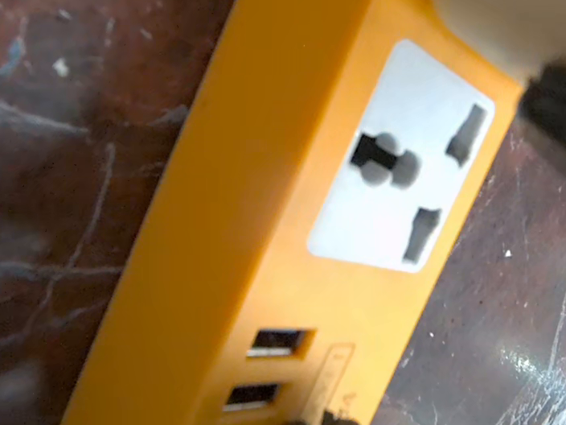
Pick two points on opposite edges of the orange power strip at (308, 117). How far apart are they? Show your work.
Real size: about 5.0 cm
Endpoints: (206, 75), (477, 188)
Size in the image = sqrt((477 - 206)^2 + (188 - 75)^2) = 294 px
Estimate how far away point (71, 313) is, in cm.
9.6
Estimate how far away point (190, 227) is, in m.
0.086
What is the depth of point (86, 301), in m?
0.098
